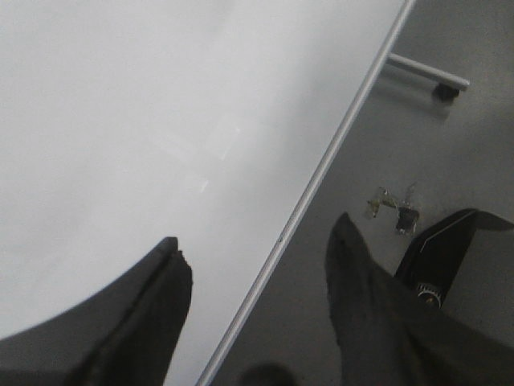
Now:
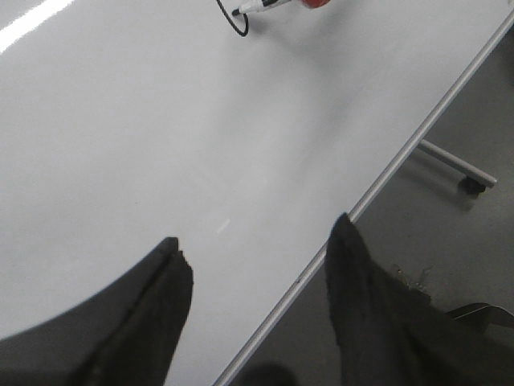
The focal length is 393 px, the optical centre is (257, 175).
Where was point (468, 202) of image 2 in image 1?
[444, 109]
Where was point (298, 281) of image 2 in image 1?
[279, 241]
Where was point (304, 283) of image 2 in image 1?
[286, 241]
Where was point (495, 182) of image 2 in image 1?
[468, 85]
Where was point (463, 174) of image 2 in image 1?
[435, 82]
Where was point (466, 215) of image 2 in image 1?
[443, 124]
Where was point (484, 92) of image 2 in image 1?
out of view
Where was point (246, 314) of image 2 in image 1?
[232, 287]
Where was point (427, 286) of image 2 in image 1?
[414, 201]
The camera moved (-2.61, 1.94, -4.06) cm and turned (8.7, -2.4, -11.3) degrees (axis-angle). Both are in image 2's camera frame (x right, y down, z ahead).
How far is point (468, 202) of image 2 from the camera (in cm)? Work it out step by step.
Match in image 1: (444, 109)
Lens distortion: small
Corrected for the turn = (444, 109) rotated by (-8.7, 2.4, 11.3) degrees = (467, 208)
Parallax in y = 208 − 202 = 6 px, too small to triangulate
Depth by eye ≈ 117.6 cm
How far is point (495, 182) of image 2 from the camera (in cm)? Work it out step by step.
Match in image 1: (468, 85)
Lens distortion: small
Corrected for the turn = (468, 85) rotated by (-8.7, 2.4, 11.3) degrees = (494, 189)
Parallax in y = 189 − 182 = 7 px, too small to triangulate
Depth by eye ≈ 117.7 cm
